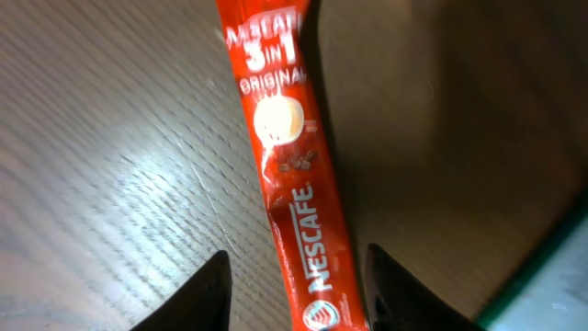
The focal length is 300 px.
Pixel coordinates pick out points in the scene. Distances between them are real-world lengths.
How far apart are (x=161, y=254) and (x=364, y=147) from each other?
0.323 ft

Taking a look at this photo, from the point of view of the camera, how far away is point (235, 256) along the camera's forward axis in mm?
130

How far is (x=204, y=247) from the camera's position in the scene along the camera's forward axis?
5.08 inches

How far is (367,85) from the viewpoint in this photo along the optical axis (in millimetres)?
117

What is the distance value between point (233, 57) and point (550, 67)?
12.2cm

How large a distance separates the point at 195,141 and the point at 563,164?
0.499 feet

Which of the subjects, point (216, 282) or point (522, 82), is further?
point (522, 82)

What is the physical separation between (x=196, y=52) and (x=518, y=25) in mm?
125

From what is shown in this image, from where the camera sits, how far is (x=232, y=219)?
127 mm

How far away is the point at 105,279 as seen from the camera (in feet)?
0.43

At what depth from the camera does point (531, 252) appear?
129 millimetres

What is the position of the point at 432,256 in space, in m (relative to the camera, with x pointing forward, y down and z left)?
(0.129, 0.040, -0.062)

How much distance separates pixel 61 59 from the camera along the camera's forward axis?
0.381 feet

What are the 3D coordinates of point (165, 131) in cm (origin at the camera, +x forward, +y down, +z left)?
(12.1, -1.3, 5.1)

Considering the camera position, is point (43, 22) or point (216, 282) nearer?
point (216, 282)

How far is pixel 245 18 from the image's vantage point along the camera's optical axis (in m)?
0.10
